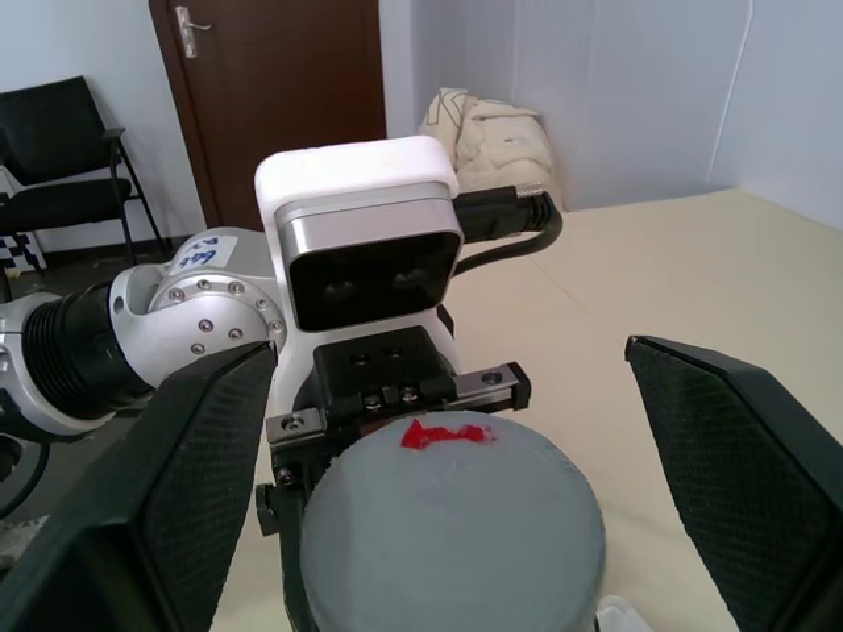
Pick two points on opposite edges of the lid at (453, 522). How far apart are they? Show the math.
Real size ≈ 4.7 cm
Edge pixels: (302, 522), (602, 522)
Size in pixels = 602 - 302 = 300 px
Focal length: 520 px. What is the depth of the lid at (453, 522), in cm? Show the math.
Depth = focal length × real size / size in pixels = 520 × 4.7 / 300 = 8.1 cm
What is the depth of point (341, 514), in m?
0.081
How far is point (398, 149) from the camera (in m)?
0.129
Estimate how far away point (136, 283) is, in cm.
22.4
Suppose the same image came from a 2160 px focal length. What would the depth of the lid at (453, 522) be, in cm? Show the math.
Depth = focal length × real size / size in pixels = 2160 × 4.7 / 300 = 33.8 cm
